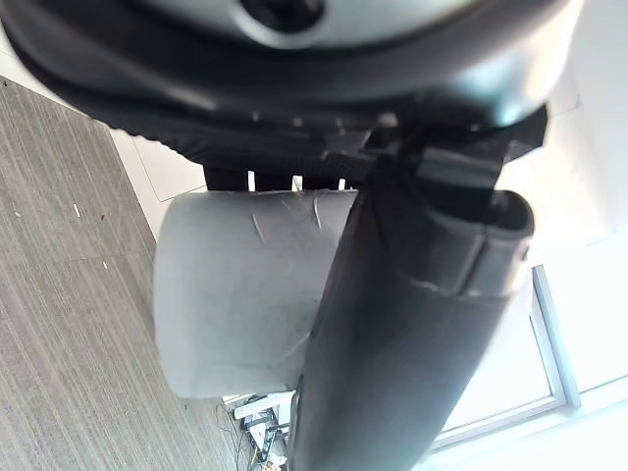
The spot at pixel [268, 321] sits four inches from the camera.
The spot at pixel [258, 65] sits two inches from the camera.
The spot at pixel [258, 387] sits four inches from the camera.
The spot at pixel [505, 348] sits four inches from the camera.
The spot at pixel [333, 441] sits three inches from the camera.
